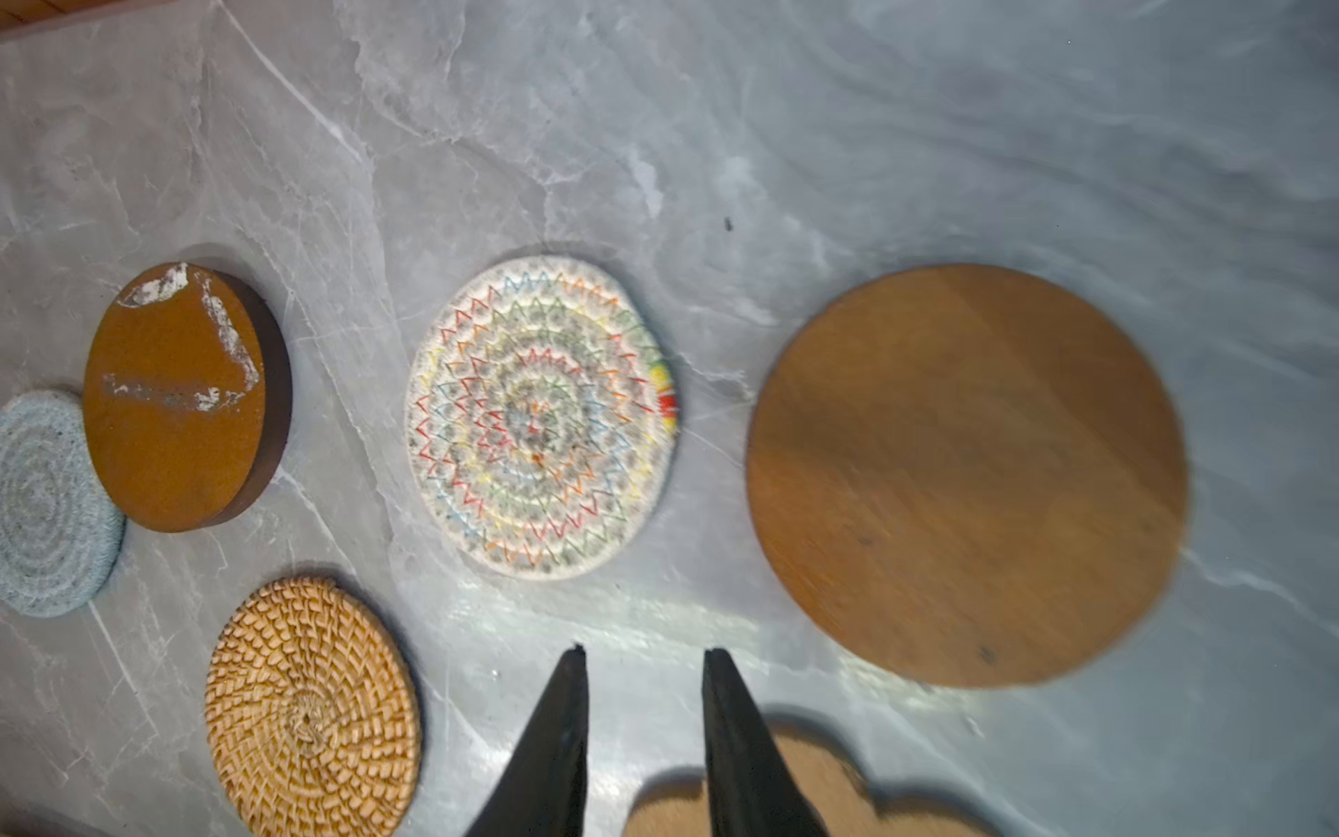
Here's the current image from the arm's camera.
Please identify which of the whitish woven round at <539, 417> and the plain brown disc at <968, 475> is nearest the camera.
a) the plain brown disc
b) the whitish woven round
a) the plain brown disc
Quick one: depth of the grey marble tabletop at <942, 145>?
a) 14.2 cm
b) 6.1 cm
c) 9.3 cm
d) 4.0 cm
a) 14.2 cm
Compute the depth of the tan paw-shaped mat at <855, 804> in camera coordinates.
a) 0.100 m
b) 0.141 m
b) 0.141 m
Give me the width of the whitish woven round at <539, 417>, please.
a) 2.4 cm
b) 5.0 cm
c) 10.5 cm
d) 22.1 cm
c) 10.5 cm
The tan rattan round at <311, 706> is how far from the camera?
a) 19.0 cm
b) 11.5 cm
a) 19.0 cm
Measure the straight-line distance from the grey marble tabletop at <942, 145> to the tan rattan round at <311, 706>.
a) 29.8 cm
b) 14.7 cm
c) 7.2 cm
a) 29.8 cm
